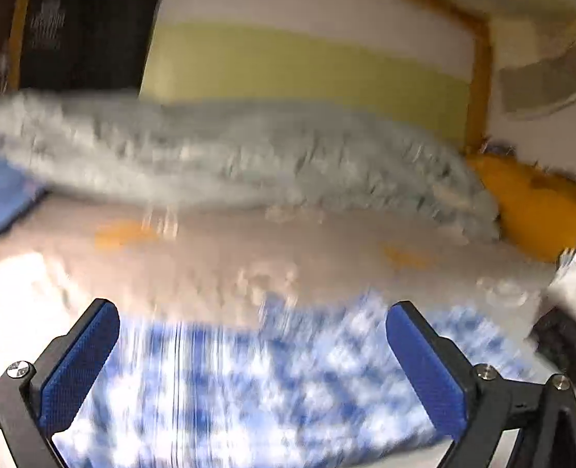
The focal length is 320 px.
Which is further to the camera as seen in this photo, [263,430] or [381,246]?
[381,246]

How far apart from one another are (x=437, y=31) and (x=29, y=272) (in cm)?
167.8

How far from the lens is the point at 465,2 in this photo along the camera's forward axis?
0.945m

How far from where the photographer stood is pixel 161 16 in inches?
34.47

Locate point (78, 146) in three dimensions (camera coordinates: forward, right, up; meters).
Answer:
(0.607, -0.489, 0.201)

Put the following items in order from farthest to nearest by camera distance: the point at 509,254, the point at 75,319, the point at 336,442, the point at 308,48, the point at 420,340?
1. the point at 308,48
2. the point at 509,254
3. the point at 75,319
4. the point at 336,442
5. the point at 420,340

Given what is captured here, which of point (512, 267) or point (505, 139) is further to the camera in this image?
point (505, 139)

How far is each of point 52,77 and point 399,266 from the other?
1229 millimetres

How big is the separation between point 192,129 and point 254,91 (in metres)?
0.332

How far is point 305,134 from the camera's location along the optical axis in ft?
3.151

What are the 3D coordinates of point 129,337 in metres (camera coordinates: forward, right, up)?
(0.283, -0.158, -0.109)

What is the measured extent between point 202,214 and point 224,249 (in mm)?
165

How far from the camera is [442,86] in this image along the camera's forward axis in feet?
4.120

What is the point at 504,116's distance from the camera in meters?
1.197

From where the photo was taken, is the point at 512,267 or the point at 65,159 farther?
the point at 512,267

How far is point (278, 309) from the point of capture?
1.484 ft

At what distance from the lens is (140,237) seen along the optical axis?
0.567m

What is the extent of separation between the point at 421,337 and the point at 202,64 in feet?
3.787

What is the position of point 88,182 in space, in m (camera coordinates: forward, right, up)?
(0.613, -0.450, 0.113)

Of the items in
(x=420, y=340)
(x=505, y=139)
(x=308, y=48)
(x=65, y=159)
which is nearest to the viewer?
(x=420, y=340)

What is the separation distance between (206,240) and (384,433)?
491 mm

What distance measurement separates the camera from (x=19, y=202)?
495 millimetres

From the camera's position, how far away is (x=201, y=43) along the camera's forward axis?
0.958 metres
